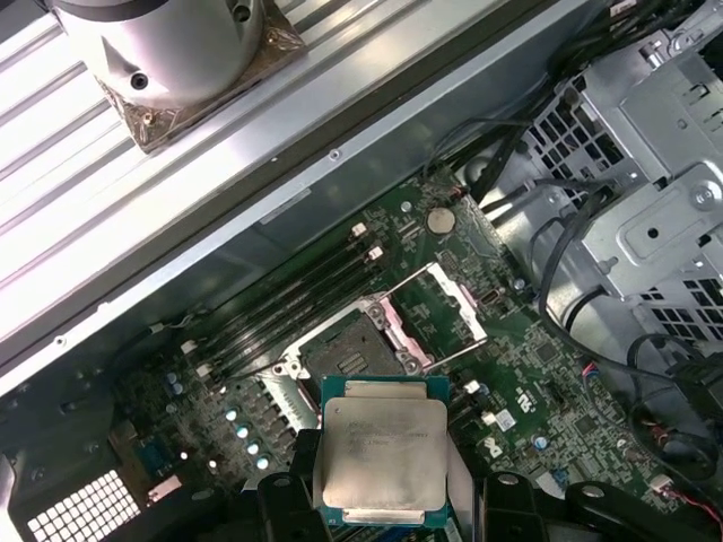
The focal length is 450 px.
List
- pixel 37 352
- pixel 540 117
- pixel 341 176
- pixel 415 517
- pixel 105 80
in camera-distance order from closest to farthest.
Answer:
pixel 415 517, pixel 37 352, pixel 341 176, pixel 540 117, pixel 105 80

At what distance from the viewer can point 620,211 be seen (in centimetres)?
24.9

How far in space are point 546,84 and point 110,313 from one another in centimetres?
30.9

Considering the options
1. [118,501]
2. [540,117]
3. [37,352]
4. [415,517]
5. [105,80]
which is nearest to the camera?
[415,517]

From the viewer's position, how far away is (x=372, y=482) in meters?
0.152

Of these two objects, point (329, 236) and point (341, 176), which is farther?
point (329, 236)

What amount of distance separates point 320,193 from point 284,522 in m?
0.176

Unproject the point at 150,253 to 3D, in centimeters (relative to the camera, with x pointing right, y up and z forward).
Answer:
(-8.6, 0.9, 18.4)

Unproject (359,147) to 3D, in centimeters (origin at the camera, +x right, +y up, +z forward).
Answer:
(0.0, 5.4, 18.8)

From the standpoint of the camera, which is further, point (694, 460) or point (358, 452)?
point (694, 460)

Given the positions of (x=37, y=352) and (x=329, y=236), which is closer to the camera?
(x=37, y=352)

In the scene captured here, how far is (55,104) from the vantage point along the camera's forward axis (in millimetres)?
366

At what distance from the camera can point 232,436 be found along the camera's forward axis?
325 mm

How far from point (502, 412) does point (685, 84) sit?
234 millimetres

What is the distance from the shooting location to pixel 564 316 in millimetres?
337

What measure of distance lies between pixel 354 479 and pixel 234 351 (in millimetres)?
197

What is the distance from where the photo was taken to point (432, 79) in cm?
18.8

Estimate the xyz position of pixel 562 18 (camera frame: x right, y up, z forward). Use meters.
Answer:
(0.087, 0.111, 0.190)

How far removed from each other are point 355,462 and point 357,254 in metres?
0.193

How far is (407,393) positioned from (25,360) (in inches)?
6.19

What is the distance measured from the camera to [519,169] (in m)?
0.352

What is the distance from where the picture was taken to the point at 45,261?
13.97 inches

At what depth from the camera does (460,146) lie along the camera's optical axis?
0.342 m
